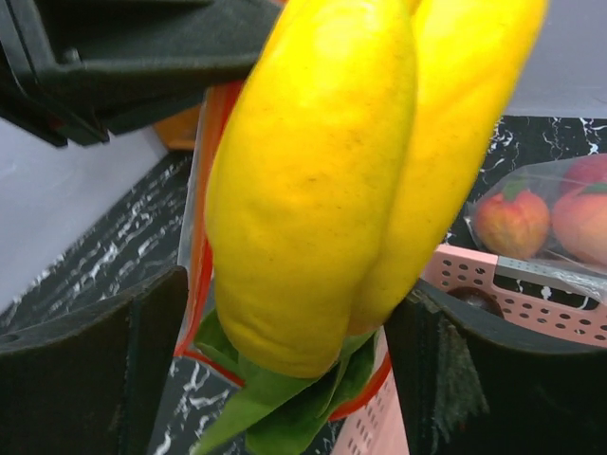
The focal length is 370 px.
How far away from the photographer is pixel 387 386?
1.075ft

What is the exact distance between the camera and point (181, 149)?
76.2 cm

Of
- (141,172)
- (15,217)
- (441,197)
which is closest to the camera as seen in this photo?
(441,197)

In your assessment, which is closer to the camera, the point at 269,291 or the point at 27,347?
the point at 27,347

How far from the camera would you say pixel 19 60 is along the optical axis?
3.56 inches

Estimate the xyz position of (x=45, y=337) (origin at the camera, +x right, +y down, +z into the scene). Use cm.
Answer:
(-5.3, 2.2, 7.6)

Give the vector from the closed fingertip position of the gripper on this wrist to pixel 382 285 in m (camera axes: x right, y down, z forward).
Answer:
(0.029, -0.002, -0.047)

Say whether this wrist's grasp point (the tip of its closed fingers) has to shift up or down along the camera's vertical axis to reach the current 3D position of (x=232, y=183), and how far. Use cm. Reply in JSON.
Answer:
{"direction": "up", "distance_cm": 2.8}

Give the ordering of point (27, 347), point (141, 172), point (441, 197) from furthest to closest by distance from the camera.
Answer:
point (141, 172) > point (441, 197) > point (27, 347)

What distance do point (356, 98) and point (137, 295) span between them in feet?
0.264

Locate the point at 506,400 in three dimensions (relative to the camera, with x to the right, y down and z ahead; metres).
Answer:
(0.034, 0.029, 0.062)

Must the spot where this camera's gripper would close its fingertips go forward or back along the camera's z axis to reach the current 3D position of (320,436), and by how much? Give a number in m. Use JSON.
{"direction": "forward", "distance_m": 0.190}

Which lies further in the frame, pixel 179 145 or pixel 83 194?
pixel 179 145

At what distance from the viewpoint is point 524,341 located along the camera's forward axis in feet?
0.227

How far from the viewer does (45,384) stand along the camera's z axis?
6.7 centimetres

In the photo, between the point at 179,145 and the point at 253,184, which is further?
the point at 179,145

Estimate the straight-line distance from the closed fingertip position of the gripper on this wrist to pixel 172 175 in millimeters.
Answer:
618

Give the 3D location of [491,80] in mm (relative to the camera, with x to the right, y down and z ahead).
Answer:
(41, -33, 81)

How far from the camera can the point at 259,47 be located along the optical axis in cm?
11.9

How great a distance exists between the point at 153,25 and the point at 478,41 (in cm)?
9.1

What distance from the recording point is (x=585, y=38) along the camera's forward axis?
0.507 metres

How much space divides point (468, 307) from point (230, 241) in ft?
0.207

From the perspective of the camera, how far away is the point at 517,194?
393mm

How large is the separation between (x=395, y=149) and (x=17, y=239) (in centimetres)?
68.1

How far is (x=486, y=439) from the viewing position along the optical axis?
0.074 m

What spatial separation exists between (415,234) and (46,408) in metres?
0.085

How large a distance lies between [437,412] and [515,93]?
64.0 centimetres
